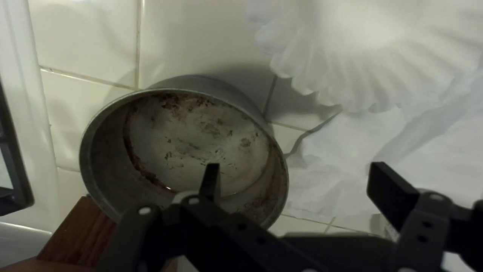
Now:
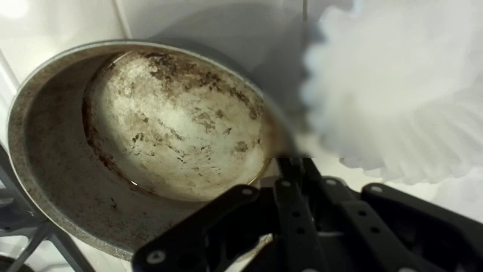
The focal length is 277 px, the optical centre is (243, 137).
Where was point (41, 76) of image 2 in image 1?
moved
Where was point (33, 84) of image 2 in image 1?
moved
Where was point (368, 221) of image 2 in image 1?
on the gripper
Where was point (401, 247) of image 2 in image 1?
on the gripper
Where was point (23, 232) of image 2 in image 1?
out of view
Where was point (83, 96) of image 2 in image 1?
moved
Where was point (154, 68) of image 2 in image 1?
moved
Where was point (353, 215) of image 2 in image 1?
on the gripper
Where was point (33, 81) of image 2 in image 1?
moved
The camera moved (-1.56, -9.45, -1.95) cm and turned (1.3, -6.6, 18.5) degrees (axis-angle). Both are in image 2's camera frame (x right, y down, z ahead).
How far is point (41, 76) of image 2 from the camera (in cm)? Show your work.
Match in image 1: it moved, so can't triangulate
Depth ≈ 13.1 cm
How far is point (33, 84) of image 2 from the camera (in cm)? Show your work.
Match in image 1: it moved, so can't triangulate
Depth ≈ 13.3 cm
